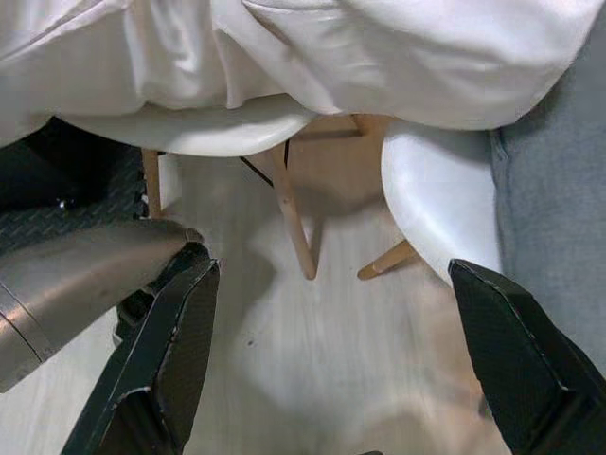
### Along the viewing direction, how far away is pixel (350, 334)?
around 693 mm

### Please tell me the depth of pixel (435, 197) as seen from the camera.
around 346 mm

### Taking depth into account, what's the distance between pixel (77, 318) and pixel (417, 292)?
around 566 mm

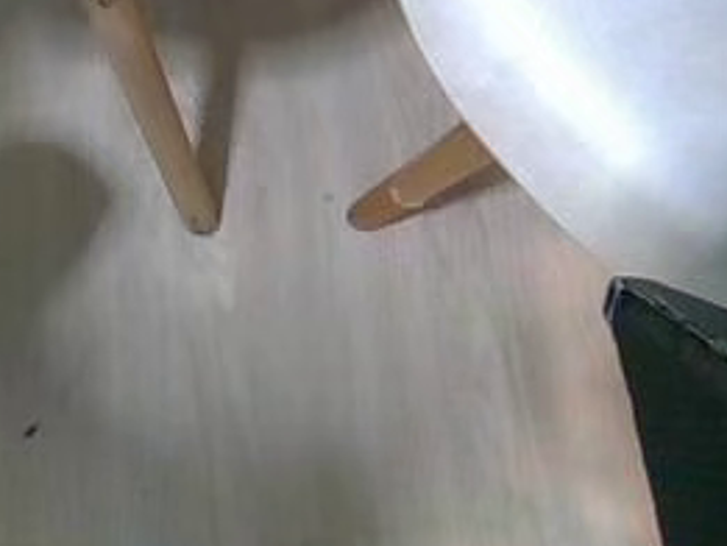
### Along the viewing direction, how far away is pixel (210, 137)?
around 715 mm

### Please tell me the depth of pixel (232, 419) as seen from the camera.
around 669 mm

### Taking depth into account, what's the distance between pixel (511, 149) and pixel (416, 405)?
around 380 mm

